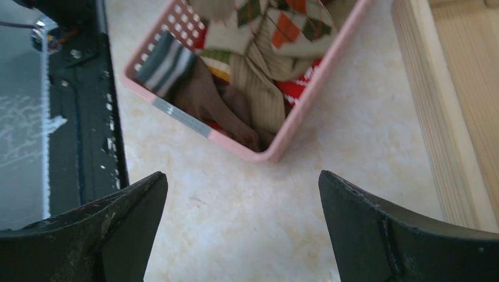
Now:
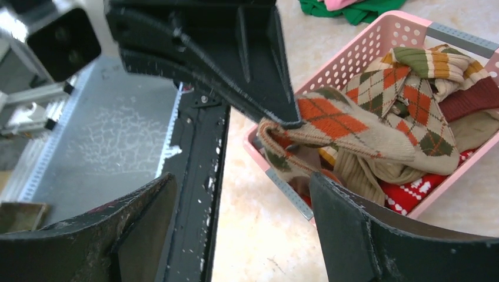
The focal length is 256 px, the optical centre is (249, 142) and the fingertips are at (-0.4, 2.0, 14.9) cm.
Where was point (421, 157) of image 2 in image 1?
[305, 44]
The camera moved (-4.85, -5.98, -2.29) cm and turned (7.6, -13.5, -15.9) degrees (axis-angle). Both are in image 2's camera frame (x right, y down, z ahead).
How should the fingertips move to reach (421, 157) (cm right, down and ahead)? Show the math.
Same point in image 1: (305, 44)
Lens distortion: small
With the camera's turn undone = (305, 44) rotated by (-7.6, 13.5, 15.9) degrees = (391, 102)
Parallax in y = 102 - 157 = -55 px
Pixels from centre = 102 - 142 = -40 px
Depth = (focal length · move down - pixels from centre · move ahead) / parallax = (256 · (-5.98) - (-40) · (-2.29)) / (-55) = (-1530.88 - 91.6) / (-55) = -1622.48 / (-55) = 29.5 cm
Right of the camera ≈ 20.0 cm
Down from the camera ≈ 1.8 cm
From the fingertips = (right, down, depth) - fingertips = (20.0, 1.8, 29.5) - (-0.4, 2.0, 14.9) = (20.4, -0.2, 14.6) cm
Between the fingers? no
